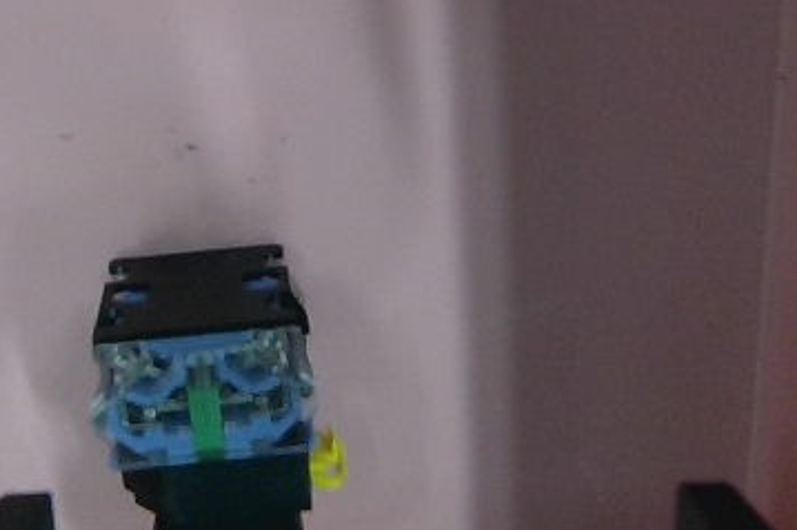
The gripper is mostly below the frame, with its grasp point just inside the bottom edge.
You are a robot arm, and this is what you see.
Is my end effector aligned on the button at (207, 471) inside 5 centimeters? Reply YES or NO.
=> YES
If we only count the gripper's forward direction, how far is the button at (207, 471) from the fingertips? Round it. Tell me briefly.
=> Approx. 1 centimeter.
